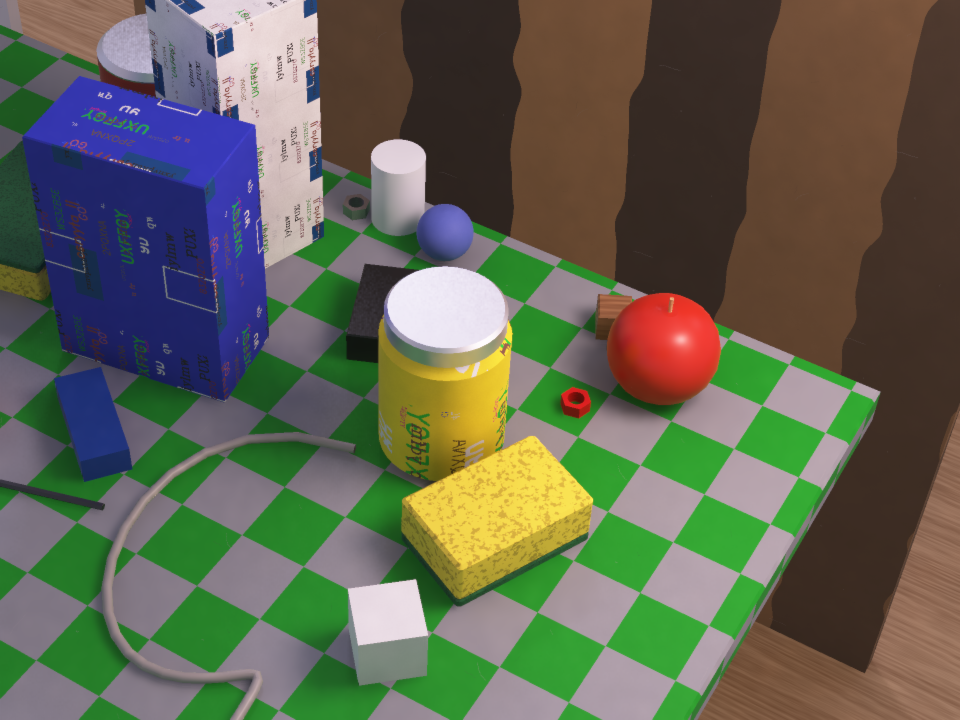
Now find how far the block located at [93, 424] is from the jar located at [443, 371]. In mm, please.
~214 mm

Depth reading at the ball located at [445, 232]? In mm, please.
~1102 mm

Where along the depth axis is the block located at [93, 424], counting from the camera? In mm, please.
~992 mm

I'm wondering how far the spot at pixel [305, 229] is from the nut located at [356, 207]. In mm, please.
~45 mm

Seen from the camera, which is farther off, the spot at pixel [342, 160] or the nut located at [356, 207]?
The spot at pixel [342, 160]

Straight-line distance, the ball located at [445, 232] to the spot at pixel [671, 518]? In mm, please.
~246 mm

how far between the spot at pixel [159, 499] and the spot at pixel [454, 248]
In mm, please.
~258 mm

